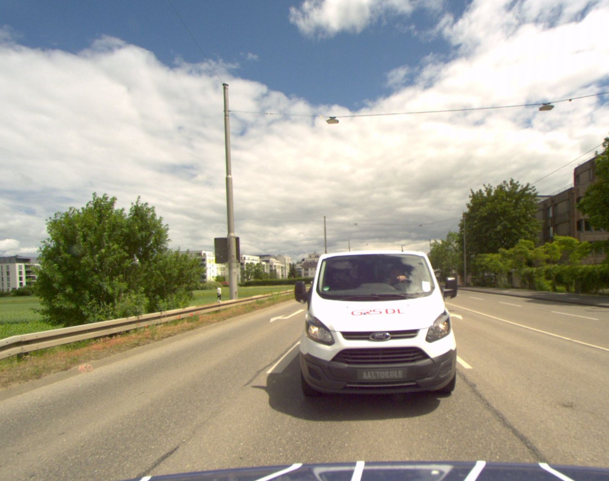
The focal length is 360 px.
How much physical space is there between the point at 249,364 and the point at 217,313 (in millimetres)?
7280

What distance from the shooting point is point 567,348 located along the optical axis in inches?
268

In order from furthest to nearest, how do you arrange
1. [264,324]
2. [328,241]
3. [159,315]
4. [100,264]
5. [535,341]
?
[328,241] > [264,324] > [159,315] > [100,264] > [535,341]

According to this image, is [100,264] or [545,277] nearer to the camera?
[100,264]

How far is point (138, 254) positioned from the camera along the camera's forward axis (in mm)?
10431

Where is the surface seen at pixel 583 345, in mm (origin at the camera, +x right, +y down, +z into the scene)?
(6394, 2360, 7033)

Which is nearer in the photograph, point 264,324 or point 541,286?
point 264,324

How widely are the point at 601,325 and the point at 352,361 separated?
36.4 feet

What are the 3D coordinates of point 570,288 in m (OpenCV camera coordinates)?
(22.55, 3.90, 26.79)

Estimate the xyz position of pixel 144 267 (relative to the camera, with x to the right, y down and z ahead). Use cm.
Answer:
(-414, 80, 1032)

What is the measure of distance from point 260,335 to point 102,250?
447 cm

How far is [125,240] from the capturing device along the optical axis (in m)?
9.76

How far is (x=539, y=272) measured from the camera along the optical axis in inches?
1239

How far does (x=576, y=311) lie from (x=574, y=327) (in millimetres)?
5655

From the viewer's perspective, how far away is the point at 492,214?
45454 millimetres

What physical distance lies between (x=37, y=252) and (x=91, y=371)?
350 cm

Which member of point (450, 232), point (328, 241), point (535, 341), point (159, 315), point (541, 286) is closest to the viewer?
point (535, 341)

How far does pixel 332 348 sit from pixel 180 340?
718 cm

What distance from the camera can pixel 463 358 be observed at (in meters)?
6.49

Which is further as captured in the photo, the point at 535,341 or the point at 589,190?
the point at 589,190

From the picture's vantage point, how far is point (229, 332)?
11691 millimetres

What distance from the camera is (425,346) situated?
3765 millimetres

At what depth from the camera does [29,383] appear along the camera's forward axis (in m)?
5.78
